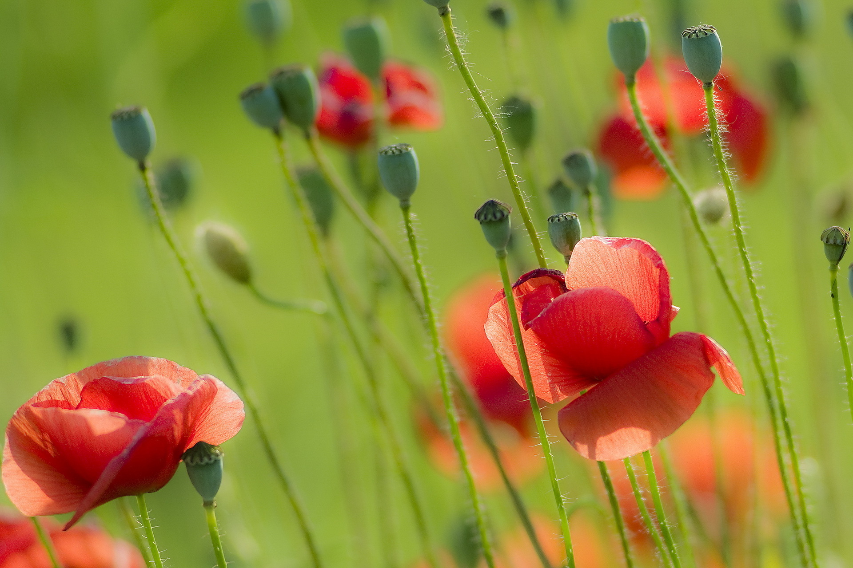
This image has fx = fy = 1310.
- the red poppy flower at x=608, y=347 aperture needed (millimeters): 54
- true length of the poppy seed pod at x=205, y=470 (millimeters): 16
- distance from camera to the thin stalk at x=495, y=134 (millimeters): 338
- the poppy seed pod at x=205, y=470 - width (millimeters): 9
